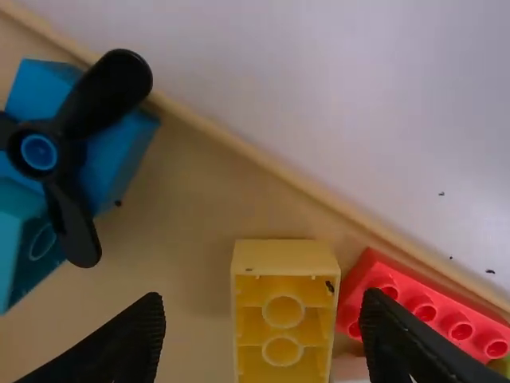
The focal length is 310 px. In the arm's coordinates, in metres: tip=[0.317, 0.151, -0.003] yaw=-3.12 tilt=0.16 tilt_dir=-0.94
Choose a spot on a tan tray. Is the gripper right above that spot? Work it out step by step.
Tan tray: at (187, 240)
Spot straight below the gripper: (263, 307)
Offset right in the picture ≈ -0.030 m
Offset up in the picture ≈ 0.011 m
Picture right, in the arm's axes = (cos(yaw), sin(yaw)) = (cos(-3.12), sin(-3.12)) = (-1.000, -0.022)
Picture up, in the arm's axes = (-sin(yaw), cos(yaw)) = (0.022, -1.000)
Move = offset right · picture right + offset up · picture up = -0.030 · (-1.000, -0.022) + 0.011 · (0.022, -1.000) = (0.030, -0.010) m
New position = tip + move = (0.317, 0.151) + (0.030, -0.010) = (0.347, 0.141) m
Length of the move = √(0.030² + (-0.010)²) = 0.032 m
Lined up (within 0.02 m)? 0.032 ≥ 0.02, so no
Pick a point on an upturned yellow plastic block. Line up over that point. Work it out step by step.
Upturned yellow plastic block: at (286, 257)
Spot straight below the gripper: (263, 307)
Offset right in the picture ≈ 0.006 m
Offset up in the picture ≈ 0.013 m
Picture right, in the arm's axes = (cos(yaw), sin(yaw)) = (cos(-3.12), sin(-3.12)) = (-1.000, -0.022)
Picture up, in the arm's axes = (-sin(yaw), cos(yaw)) = (0.022, -1.000)
Move = offset right · picture right + offset up · picture up = 0.006 · (-1.000, -0.022) + 0.013 · (0.022, -1.000) = (-0.006, -0.013) m
New position = tip + move = (0.317, 0.151) + (-0.006, -0.013) = (0.311, 0.138) m
Length of the move = √((-0.006)² + (-0.013)²) = 0.014 m
Already lined up (within 0.02 m)? 0.014 < 0.02, so yes
